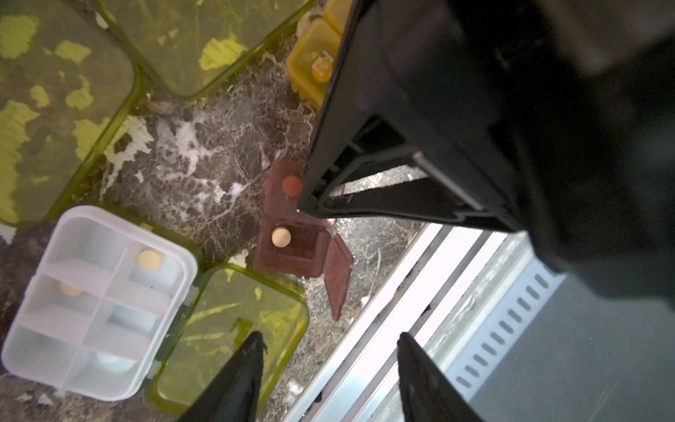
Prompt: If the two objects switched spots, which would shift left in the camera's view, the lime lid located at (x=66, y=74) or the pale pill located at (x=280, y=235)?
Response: The pale pill.

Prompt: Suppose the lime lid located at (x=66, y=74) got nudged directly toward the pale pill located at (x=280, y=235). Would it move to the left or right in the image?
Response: Right.

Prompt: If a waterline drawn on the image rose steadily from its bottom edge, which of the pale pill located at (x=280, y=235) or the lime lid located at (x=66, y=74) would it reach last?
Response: The lime lid.

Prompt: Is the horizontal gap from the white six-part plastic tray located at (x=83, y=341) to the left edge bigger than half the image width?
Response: No.

